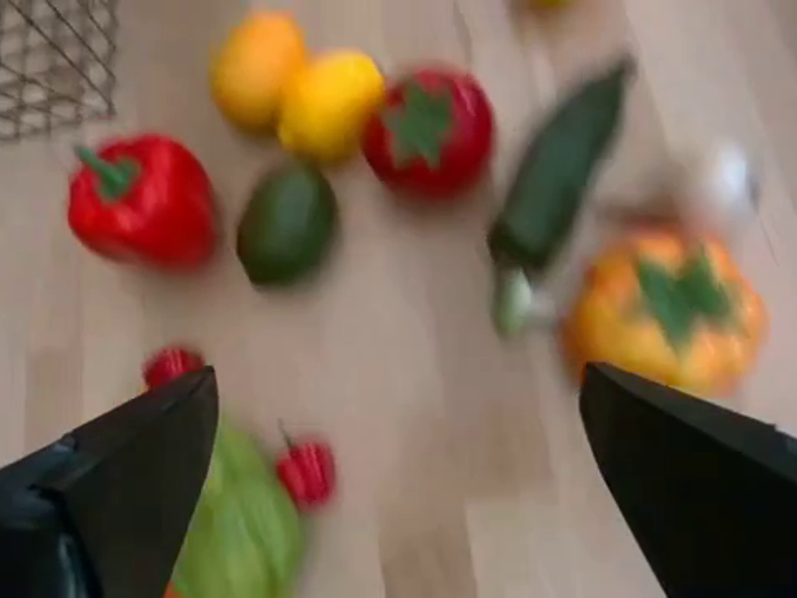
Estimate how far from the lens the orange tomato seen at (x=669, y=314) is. Roughly 222mm.
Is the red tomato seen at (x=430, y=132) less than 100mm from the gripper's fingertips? No.
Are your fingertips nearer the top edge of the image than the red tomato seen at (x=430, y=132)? No.
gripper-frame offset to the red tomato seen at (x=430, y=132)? It's 32mm right, 39mm up and 186mm forward.
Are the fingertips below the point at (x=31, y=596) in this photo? No.
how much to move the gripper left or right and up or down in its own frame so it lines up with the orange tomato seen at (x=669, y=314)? Shift 123mm right and 28mm down.
